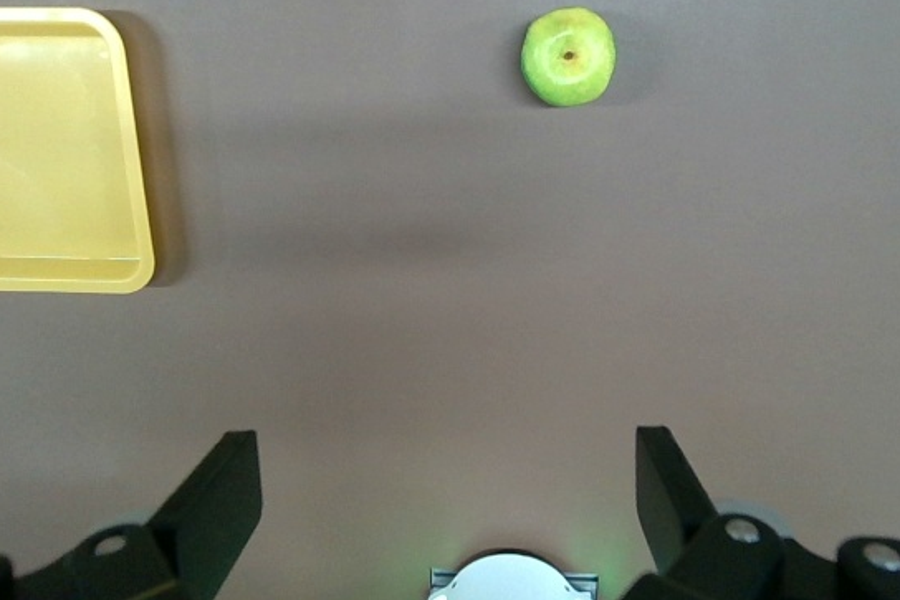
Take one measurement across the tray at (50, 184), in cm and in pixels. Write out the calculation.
True span ≈ 26.5 cm
Edge pixels: (55, 9), (55, 290)
Span in the image = 290 - 9 = 281 px
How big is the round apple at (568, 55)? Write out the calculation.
True span ≈ 7.3 cm
Edge pixels: (568, 9), (568, 104)
Span in the image = 104 - 9 = 95 px
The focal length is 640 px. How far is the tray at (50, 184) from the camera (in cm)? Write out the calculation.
Depth = focal length × true span / span in the image = 640 × 26.5 / 281 = 60.4 cm
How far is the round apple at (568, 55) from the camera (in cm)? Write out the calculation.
Depth = focal length × true span / span in the image = 640 × 7.3 / 95 = 49.2 cm
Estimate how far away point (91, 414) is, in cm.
68.8
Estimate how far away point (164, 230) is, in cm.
62.4
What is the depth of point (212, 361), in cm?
66.1
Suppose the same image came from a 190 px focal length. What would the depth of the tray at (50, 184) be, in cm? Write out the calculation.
Depth = focal length × true span / span in the image = 190 × 26.5 / 281 = 17.9 cm
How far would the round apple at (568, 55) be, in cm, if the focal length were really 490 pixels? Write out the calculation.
Depth = focal length × true span / span in the image = 490 × 7.3 / 95 = 37.7 cm
